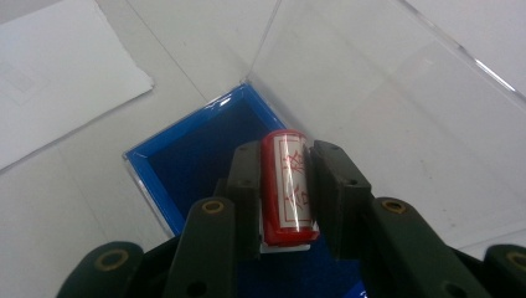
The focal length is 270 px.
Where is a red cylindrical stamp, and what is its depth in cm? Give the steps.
Location: (289, 226)
Edges: (286, 129), (291, 245)
Span in pixels = √((291 − 286)² + (245 − 129)²) = 116 px
Actual span ≈ 3.9 cm
Distance from the camera = focal length × actual span ÷ span in pixels = 270 × 3.9 ÷ 116 = 9.1 cm
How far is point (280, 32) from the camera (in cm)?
20.7
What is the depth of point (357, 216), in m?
0.074
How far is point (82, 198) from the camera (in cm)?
15.2
